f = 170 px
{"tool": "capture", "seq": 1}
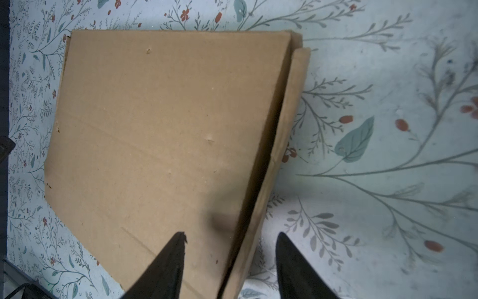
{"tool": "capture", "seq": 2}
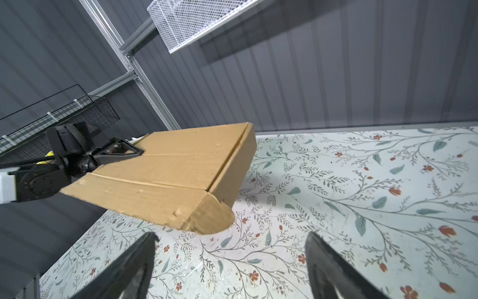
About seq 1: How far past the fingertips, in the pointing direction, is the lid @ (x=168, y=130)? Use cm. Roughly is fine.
6

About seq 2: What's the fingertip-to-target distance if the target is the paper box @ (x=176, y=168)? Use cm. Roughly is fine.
17

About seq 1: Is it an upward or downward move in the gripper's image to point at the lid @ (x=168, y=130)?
up

